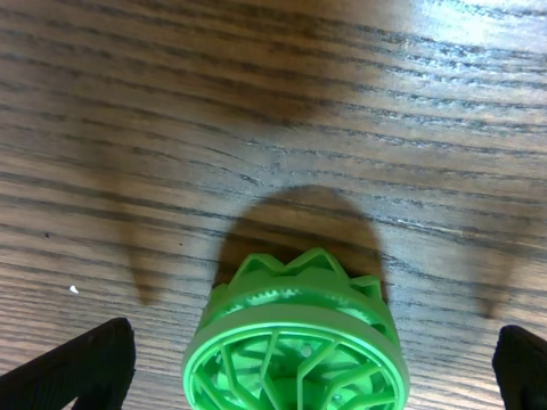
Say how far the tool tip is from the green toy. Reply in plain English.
I estimate 0.8 in.
